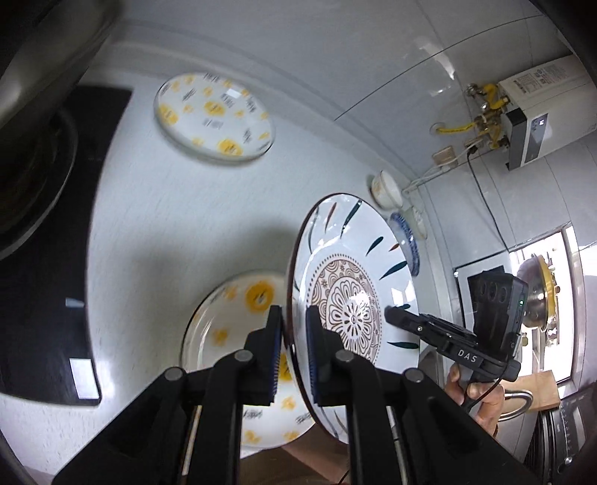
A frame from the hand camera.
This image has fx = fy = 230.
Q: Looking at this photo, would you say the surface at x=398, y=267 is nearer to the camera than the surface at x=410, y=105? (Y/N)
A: Y
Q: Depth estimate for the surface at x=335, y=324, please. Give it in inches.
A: 6.7
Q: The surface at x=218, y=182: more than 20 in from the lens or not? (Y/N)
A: N
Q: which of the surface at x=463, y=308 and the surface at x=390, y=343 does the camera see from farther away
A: surface at x=463, y=308
